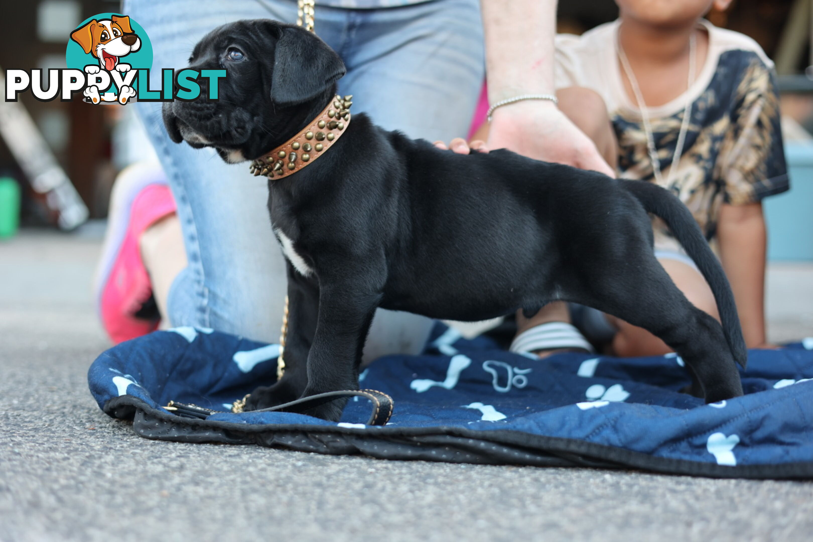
- measured depth of the black puppy @ (x=436, y=223): 39 inches
- less depth (the gold necklace @ (x=646, y=115) vs the beaded bracelet @ (x=520, y=99)): the beaded bracelet
- nearer of the gold chain leash @ (x=282, y=344) and the spot at (x=664, y=151): the gold chain leash @ (x=282, y=344)
- viewer distance to the spot at (x=461, y=186): 39 inches
- the spot at (x=141, y=77) depth estimate: 48 inches
- camera-to-spot at (x=492, y=270) distance: 39 inches
- 3D dist the gold necklace @ (x=646, y=115) to the black puppy @ (x=436, y=223): 17 inches
